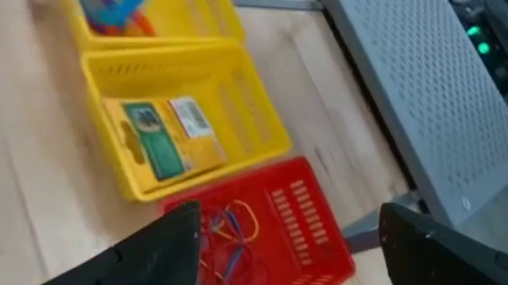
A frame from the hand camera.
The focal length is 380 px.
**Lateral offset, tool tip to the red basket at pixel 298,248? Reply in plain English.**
3.0 cm right, approximately.

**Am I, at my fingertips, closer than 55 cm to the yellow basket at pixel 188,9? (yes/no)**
Yes

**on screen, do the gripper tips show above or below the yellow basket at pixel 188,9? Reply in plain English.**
The gripper tips appear below the yellow basket at pixel 188,9 in the camera image.

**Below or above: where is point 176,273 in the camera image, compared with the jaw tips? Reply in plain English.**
In the camera image, point 176,273 is below the jaw tips.

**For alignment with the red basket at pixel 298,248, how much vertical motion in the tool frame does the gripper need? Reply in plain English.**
Nudge it 15.7 cm down.

